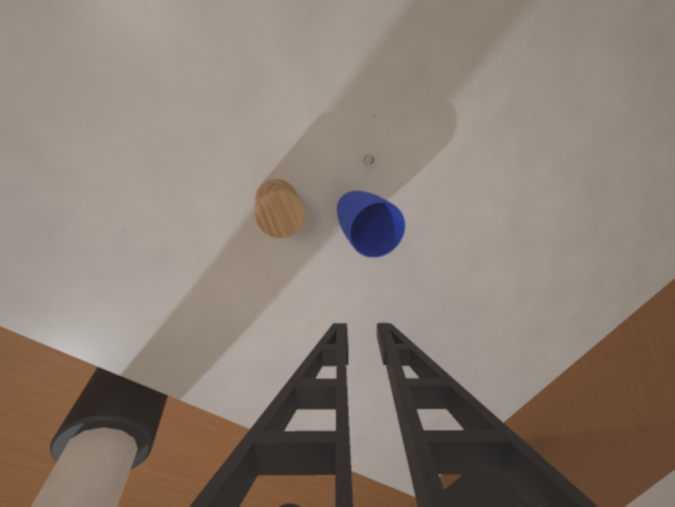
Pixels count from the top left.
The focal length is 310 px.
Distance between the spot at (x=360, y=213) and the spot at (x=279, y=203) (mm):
92mm
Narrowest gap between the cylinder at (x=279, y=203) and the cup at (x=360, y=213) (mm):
32mm
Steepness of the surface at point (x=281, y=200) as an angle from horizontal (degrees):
0 degrees
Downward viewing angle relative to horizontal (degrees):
63 degrees
